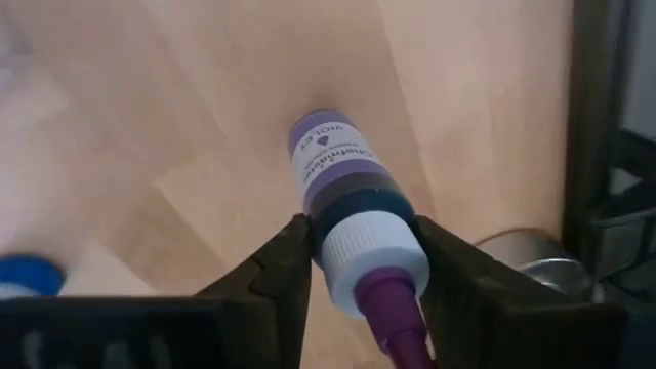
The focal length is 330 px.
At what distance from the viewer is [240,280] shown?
0.07 metres

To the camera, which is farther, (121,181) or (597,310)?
(121,181)

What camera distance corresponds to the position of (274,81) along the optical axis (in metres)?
0.16

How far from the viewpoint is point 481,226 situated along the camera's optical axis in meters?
0.26

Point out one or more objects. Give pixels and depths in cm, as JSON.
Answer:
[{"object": "purple bottle", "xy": [333, 168], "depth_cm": 11.4}, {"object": "white collar", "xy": [365, 241], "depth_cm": 8.6}]

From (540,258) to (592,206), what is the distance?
5.8cm

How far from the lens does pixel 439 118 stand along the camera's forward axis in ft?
0.65

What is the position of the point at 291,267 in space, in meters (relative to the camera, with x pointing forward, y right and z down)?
(0.074, -0.008, 0.018)

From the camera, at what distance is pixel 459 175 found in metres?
0.22

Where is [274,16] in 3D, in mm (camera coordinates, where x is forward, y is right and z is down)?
(149, -24, -76)

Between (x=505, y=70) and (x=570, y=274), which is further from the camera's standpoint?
(x=570, y=274)

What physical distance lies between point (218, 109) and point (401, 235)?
11.6 cm

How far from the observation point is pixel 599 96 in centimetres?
20.3

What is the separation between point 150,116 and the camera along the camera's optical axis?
0.514 ft

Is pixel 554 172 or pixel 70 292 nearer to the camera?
pixel 70 292

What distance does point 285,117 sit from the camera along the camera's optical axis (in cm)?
17.3

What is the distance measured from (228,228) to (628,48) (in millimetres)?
252
